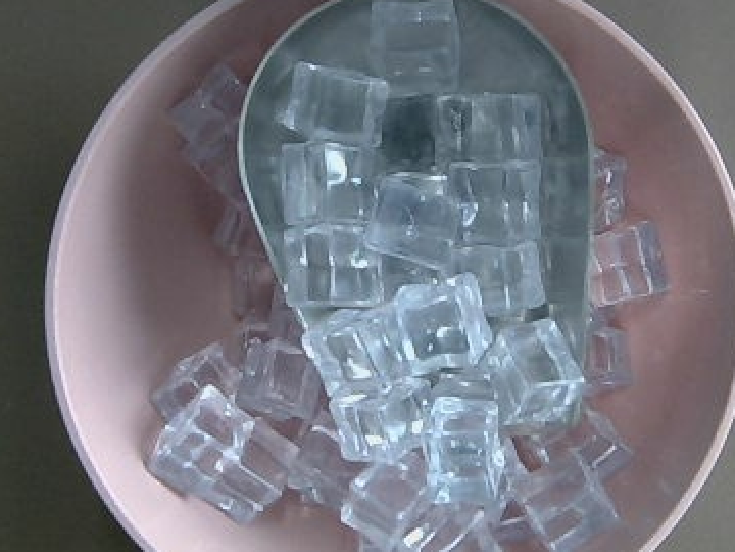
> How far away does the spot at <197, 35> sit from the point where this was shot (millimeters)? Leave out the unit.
264
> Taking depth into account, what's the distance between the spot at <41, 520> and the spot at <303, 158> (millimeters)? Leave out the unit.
187
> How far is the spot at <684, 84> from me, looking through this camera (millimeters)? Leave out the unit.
363
